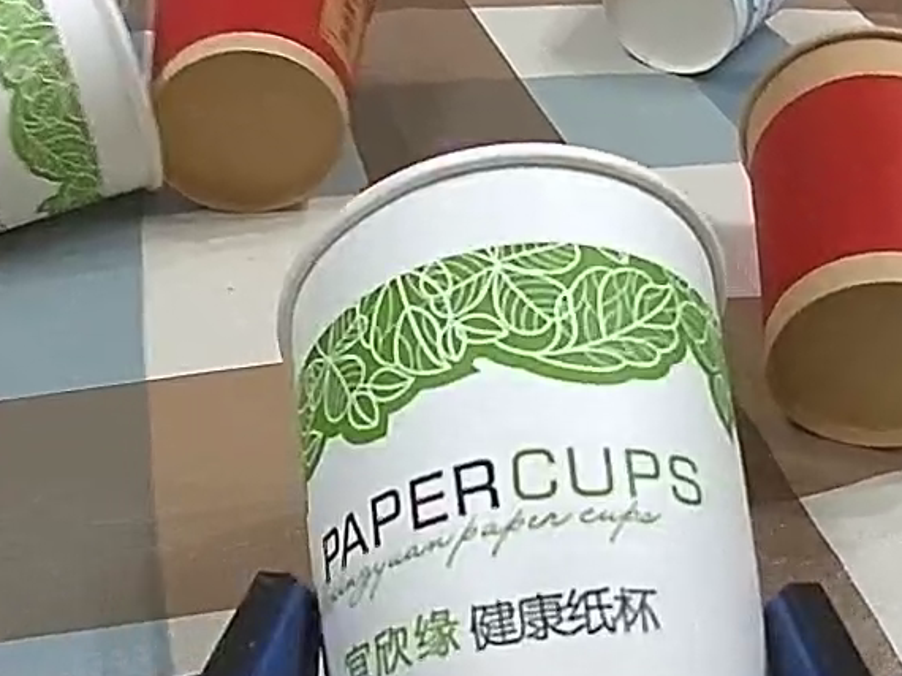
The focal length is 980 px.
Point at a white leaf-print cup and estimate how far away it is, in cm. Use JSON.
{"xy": [524, 493], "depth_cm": 10.5}
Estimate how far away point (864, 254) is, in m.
0.19
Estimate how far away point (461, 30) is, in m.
0.36
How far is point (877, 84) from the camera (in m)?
0.22
